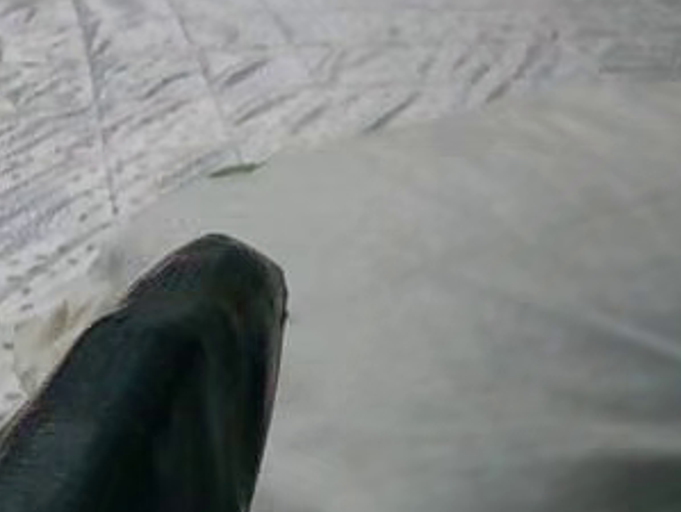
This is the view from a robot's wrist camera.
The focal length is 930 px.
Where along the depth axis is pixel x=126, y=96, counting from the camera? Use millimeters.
Looks like 820 millimeters.
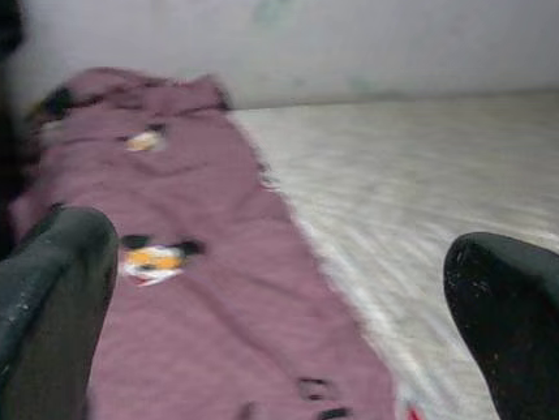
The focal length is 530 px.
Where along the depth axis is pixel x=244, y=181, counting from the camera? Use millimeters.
Looks like 978 millimeters.
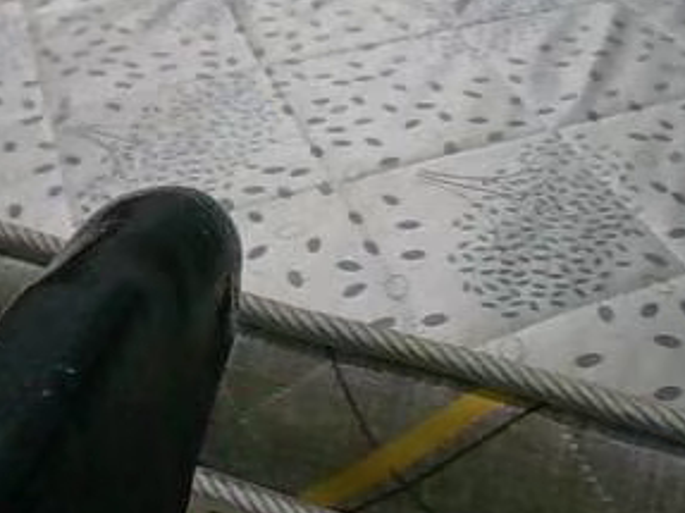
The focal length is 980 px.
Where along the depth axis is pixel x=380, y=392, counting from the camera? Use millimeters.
Looks like 318 millimeters.
